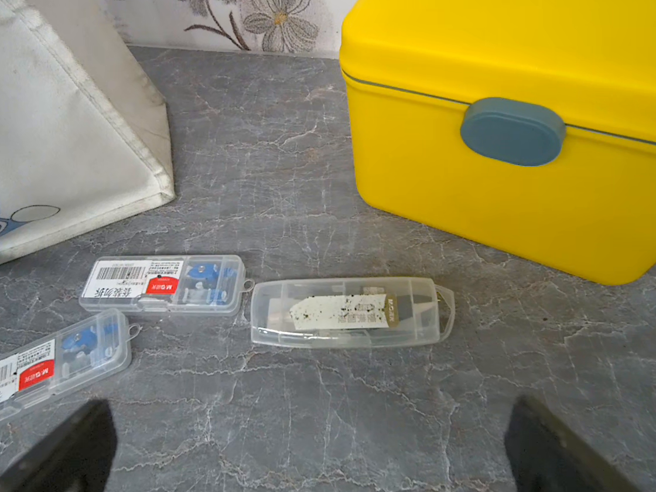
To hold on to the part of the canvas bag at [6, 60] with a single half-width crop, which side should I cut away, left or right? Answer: right
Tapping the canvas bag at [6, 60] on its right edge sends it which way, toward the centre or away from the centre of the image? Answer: away from the centre
